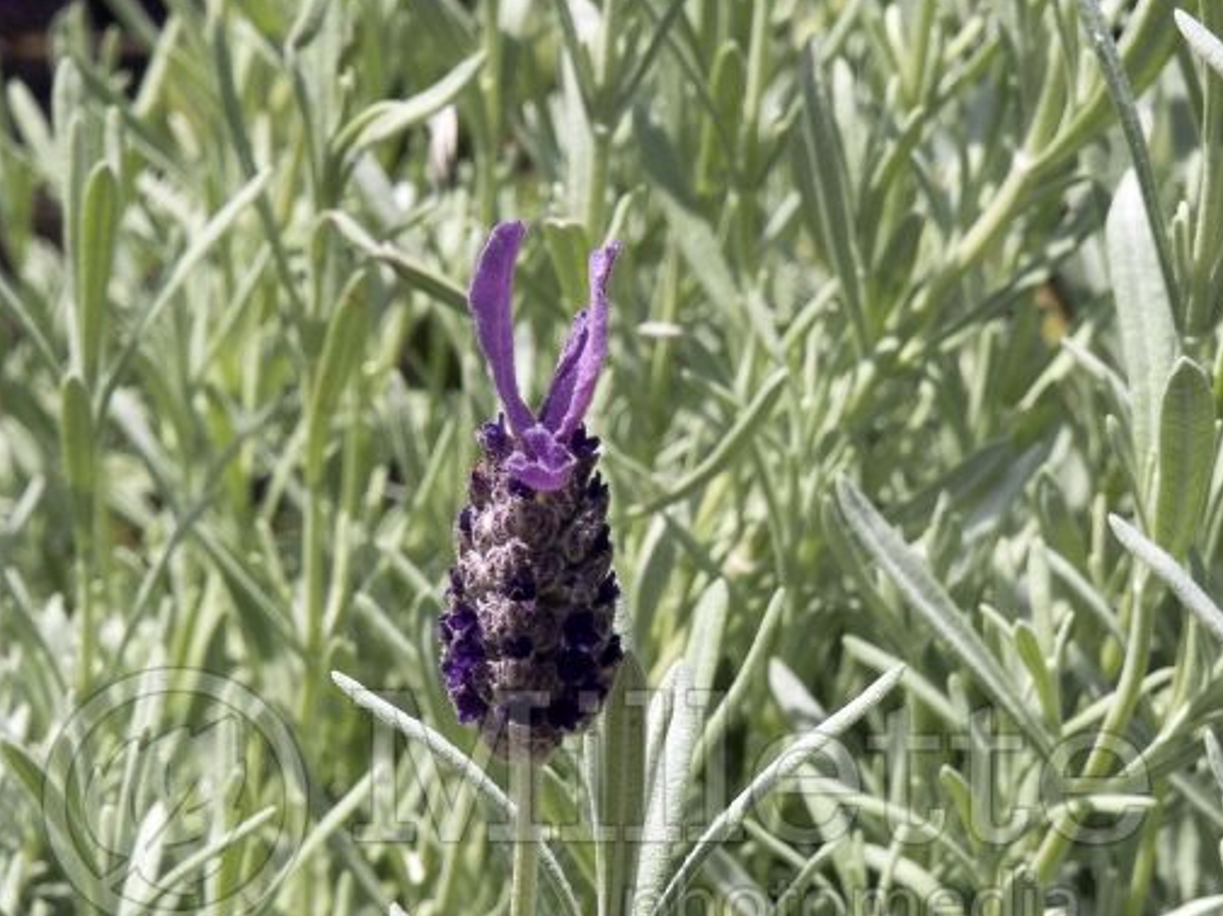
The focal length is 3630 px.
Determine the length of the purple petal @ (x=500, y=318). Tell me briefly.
Maybe 1.9cm.

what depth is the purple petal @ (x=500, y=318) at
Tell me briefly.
Somewhere near 34.1cm.

